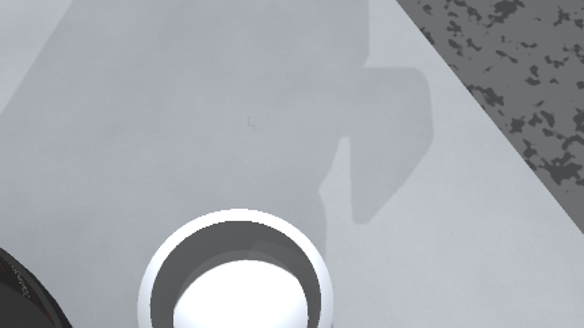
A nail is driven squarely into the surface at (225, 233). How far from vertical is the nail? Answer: 85°.
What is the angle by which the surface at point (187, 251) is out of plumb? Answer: 5°.
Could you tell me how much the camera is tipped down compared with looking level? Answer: 63°.
